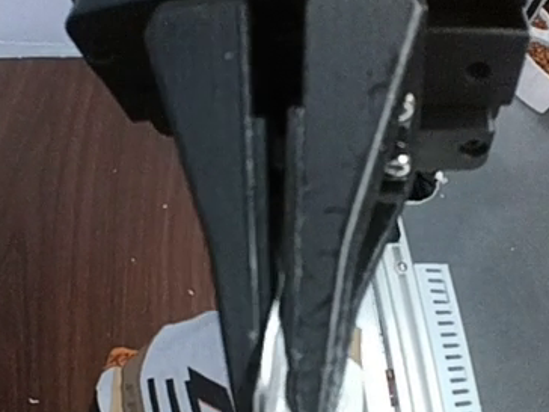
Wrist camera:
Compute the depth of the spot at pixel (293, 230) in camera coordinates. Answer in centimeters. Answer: 8.1
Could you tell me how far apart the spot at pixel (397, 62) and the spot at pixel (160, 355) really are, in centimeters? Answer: 13.5
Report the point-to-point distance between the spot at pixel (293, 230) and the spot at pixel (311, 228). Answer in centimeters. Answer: 0.3
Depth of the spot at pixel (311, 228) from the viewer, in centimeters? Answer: 7.9
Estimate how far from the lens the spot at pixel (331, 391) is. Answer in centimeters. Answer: 7.8
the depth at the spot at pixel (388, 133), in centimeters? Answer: 8.0
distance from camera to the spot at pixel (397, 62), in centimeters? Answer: 8.0
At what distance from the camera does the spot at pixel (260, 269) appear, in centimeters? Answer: 8.1
